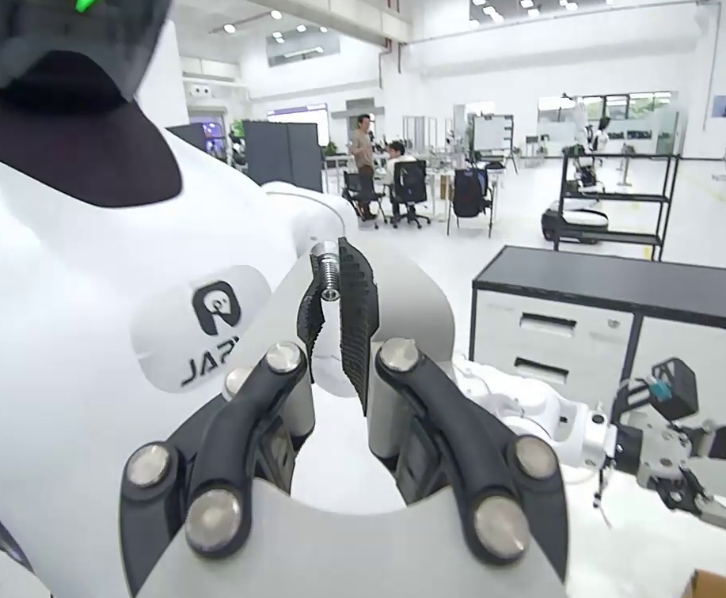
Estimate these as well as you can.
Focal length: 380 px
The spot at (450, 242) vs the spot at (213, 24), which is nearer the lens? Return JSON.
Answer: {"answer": "spot at (450, 242)"}
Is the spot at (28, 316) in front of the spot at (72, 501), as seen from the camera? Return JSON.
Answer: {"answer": true}
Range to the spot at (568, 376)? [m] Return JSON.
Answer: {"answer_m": 0.913}
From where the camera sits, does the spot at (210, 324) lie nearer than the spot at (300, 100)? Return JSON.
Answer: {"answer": true}
